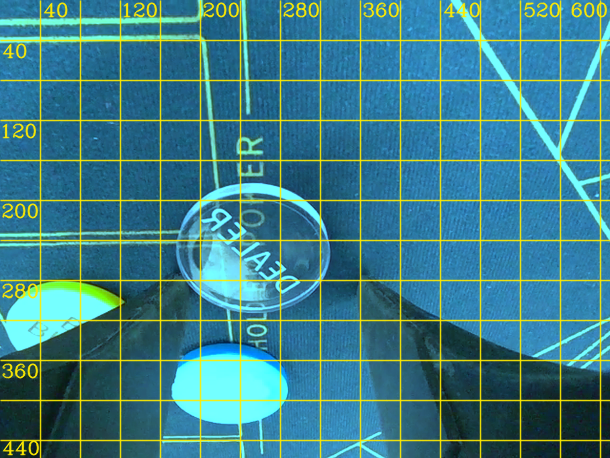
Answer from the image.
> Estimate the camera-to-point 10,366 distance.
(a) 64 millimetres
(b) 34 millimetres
a
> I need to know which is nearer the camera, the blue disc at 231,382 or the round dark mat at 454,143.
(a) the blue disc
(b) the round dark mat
b
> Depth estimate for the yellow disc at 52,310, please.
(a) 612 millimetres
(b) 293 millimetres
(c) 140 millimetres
c
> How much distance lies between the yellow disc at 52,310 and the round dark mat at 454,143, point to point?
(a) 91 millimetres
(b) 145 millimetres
b
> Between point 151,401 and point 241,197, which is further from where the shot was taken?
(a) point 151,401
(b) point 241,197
b
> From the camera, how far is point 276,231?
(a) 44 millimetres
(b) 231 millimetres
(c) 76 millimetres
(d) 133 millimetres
d
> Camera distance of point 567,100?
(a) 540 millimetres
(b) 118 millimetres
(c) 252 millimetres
b
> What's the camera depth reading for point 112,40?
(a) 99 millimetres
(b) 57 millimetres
a
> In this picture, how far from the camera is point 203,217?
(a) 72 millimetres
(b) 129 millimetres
b
